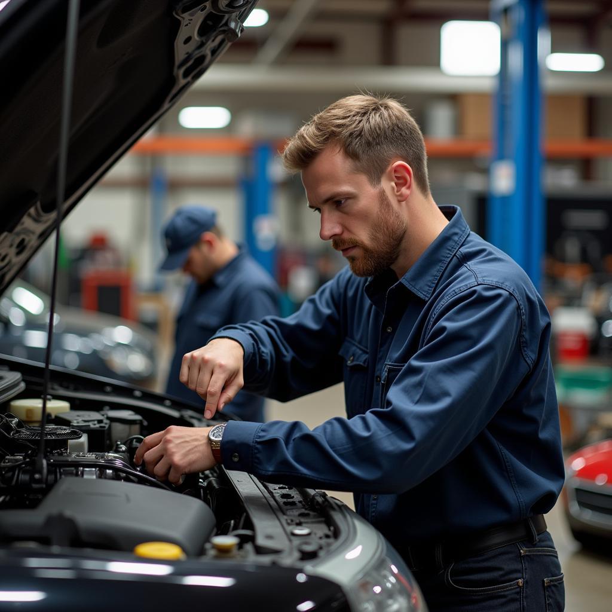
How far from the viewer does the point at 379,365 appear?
5.29 feet

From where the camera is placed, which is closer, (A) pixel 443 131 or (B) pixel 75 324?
(B) pixel 75 324

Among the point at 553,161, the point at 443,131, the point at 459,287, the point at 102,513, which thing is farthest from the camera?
the point at 553,161

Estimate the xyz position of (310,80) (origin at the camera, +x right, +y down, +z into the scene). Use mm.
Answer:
(63, -3149, 10688)

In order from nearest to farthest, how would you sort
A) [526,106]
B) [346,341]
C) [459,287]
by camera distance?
1. [459,287]
2. [346,341]
3. [526,106]

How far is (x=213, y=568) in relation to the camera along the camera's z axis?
1014mm

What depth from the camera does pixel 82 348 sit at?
5.36 meters

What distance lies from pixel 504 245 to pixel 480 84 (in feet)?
18.8

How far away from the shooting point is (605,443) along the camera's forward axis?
13.2ft

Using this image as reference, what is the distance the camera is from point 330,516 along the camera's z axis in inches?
51.6

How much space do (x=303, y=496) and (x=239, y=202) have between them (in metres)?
16.4

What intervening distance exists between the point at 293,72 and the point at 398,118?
9582 mm

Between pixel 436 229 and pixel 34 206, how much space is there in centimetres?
99

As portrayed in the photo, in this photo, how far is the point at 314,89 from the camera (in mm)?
11078

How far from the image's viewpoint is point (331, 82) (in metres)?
10.7

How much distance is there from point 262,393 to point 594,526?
2457 mm

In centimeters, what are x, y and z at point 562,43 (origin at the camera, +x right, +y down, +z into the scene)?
(472, -482, 1405)

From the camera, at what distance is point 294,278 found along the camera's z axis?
533 inches

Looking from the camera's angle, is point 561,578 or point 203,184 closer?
point 561,578

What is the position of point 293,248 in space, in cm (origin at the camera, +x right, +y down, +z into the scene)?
(-26, -122, 1627)

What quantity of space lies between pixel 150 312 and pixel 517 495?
12.3 m

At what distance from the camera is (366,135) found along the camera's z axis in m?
1.48

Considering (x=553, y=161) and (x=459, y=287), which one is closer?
(x=459, y=287)
